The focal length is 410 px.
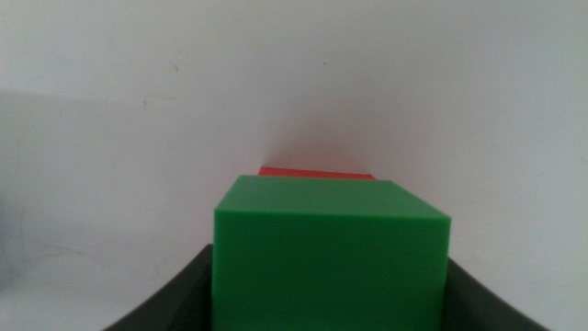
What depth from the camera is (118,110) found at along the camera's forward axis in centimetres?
18.4

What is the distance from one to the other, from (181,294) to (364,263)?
0.040 metres

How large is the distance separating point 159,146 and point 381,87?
0.102m

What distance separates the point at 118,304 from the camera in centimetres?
19.7

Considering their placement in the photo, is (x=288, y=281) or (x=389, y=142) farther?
(x=389, y=142)

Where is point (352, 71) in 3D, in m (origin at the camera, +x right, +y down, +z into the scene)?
(0.025, -0.041, 0.182)

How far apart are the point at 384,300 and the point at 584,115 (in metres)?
0.152

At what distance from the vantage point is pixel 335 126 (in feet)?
0.609

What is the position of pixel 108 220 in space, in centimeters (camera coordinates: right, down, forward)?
(-8.5, 2.5, 19.1)

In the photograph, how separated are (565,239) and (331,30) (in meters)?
0.144

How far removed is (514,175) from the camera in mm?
189

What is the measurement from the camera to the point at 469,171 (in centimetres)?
18.9

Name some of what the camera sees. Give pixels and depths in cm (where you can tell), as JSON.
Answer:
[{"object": "red cube", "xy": [316, 173]}, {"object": "green cube", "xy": [332, 267], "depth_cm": 9.3}]

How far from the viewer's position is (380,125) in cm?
18.6

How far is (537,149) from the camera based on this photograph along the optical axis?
0.188 meters

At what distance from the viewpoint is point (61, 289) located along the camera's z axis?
0.195 metres

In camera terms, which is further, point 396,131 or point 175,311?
point 396,131
